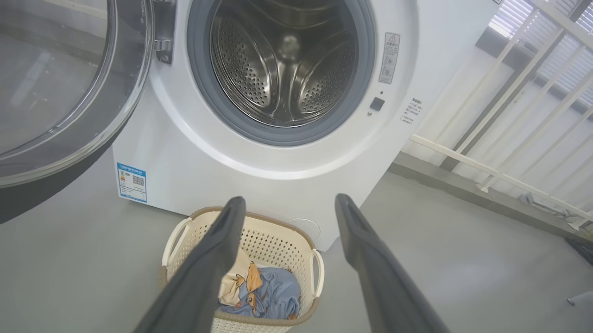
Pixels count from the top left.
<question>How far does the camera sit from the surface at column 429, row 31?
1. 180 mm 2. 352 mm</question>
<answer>2</answer>
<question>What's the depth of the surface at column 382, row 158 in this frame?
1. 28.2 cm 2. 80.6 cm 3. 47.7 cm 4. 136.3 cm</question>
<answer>3</answer>
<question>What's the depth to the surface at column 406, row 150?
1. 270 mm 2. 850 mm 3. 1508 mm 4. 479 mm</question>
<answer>3</answer>
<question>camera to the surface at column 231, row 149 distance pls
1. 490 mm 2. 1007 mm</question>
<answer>1</answer>
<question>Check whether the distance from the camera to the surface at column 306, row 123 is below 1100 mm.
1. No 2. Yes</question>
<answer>2</answer>
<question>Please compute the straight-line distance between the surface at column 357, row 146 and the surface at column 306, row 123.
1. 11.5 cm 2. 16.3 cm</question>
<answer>1</answer>
